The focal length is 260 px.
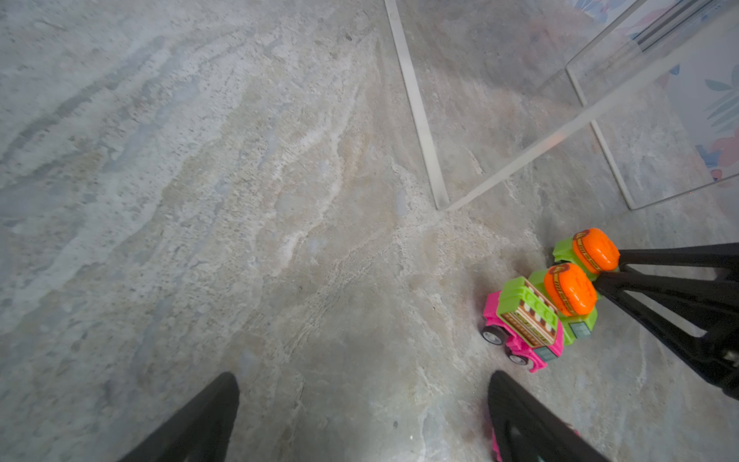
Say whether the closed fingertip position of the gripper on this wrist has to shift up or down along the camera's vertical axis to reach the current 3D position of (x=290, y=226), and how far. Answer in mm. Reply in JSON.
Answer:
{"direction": "up", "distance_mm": 55}

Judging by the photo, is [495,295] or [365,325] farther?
[495,295]

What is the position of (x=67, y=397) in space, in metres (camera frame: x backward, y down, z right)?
(-0.092, 0.054, -0.105)

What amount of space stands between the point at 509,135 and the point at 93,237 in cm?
30.7

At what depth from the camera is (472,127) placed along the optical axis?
234 mm

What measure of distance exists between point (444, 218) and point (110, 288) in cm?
18.3

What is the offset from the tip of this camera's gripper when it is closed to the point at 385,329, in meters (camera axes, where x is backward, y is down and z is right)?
(-0.050, -0.002, 0.012)

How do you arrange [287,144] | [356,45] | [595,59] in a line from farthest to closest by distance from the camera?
[595,59], [356,45], [287,144]

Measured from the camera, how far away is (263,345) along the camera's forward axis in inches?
4.71

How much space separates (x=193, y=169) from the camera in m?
0.13

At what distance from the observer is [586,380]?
0.631ft

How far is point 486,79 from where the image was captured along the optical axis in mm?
268

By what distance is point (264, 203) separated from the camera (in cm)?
14.0

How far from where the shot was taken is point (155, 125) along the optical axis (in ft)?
0.43

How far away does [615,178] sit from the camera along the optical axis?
315 mm

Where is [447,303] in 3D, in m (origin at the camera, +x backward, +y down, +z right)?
(-0.166, 0.041, 0.053)

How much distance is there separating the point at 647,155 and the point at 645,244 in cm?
17.5

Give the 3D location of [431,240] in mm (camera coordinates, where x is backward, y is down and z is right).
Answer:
(-176, 4, 45)

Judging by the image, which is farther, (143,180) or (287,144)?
(287,144)

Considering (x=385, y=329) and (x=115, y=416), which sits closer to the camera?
(x=115, y=416)

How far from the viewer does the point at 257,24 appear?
17.4cm

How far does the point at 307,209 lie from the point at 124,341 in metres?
0.09

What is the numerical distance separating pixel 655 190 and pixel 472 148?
1.076 feet

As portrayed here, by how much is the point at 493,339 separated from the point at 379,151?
137 mm

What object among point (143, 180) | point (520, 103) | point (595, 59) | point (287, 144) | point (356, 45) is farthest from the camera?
point (595, 59)

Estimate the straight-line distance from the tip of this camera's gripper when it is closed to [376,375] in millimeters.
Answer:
45

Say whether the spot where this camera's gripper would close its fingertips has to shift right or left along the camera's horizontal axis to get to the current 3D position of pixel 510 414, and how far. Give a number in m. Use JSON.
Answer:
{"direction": "right", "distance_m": 0.046}
